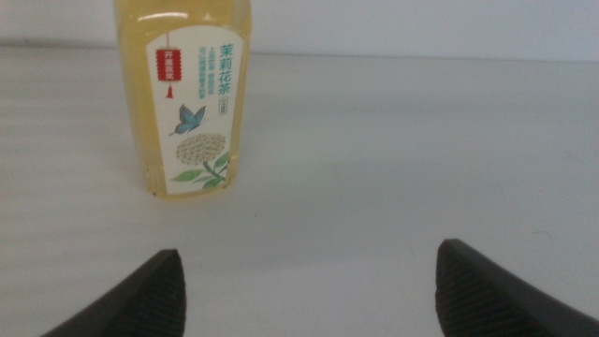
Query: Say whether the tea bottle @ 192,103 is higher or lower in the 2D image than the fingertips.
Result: The tea bottle @ 192,103 is higher in the 2D image.
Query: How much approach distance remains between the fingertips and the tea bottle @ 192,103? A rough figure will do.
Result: The remaining forward travel before the fingers are even with the tea bottle @ 192,103 is 12 centimeters.
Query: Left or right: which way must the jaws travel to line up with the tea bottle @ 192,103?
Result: To line up with the tea bottle @ 192,103, the gripper must shift left.
